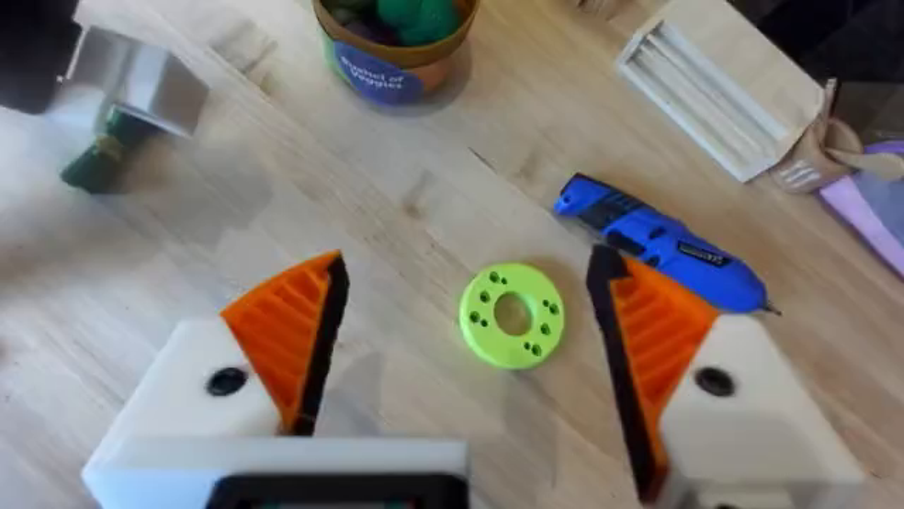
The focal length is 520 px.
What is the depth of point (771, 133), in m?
0.51
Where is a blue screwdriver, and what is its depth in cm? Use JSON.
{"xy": [663, 245], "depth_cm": 45.1}
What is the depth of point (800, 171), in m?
0.52
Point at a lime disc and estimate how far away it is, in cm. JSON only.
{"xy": [512, 314], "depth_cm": 44.0}
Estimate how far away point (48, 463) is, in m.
0.35
